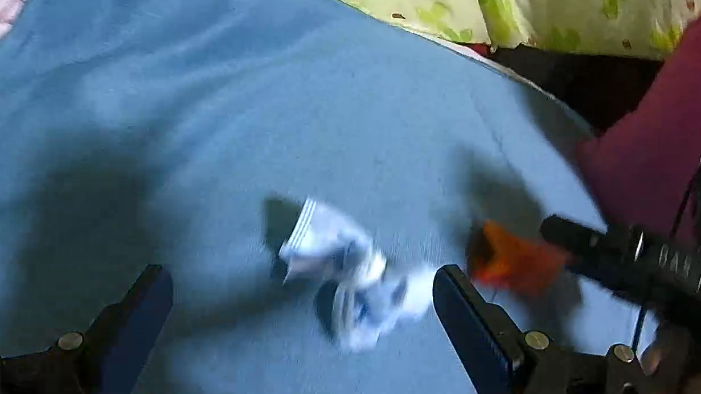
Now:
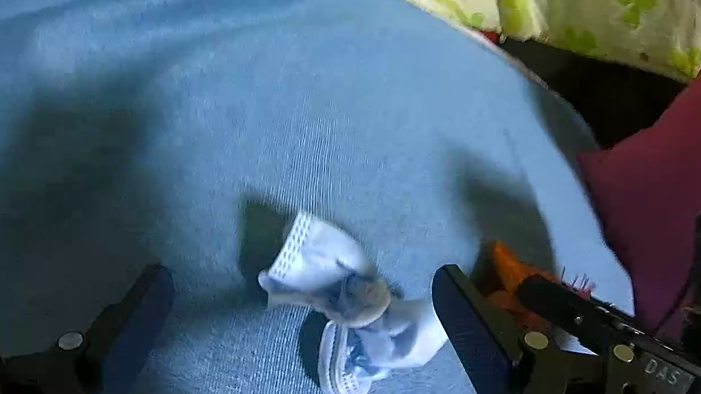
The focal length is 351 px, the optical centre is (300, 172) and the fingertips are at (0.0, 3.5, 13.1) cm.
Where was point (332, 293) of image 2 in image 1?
[337, 260]
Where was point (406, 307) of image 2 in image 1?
[401, 268]
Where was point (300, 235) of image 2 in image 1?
[308, 216]
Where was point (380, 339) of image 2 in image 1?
[380, 295]
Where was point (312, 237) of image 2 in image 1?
[317, 217]
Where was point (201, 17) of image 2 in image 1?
[219, 59]
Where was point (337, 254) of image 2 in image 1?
[339, 227]
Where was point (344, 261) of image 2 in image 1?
[345, 232]
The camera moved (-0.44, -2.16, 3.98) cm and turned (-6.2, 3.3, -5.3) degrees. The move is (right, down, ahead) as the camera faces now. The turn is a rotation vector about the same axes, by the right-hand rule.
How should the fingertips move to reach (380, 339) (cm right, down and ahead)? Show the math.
Match in image 1: (380, 295)
Lens distortion: too large to triangulate
Estimated depth ≈ 11.1 cm
Right of the camera ≈ 2.8 cm
Down from the camera ≈ 5.8 cm
Offset = (right, down, depth) - fingertips = (2.8, 5.8, 11.1) - (0.0, 3.5, 13.1) = (2.8, 2.3, -2.0) cm
Would the fingertips close on that exact spot? maybe
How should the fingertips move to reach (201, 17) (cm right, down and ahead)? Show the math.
Match in image 1: (219, 59)
Lens distortion: too large to triangulate
Estimated depth ≈ 21.0 cm
Right of the camera ≈ -6.6 cm
Down from the camera ≈ -10.3 cm
Offset = (right, down, depth) - fingertips = (-6.6, -10.3, 21.0) - (0.0, 3.5, 13.1) = (-6.6, -13.8, 7.9) cm
Would the fingertips close on that exact spot? no
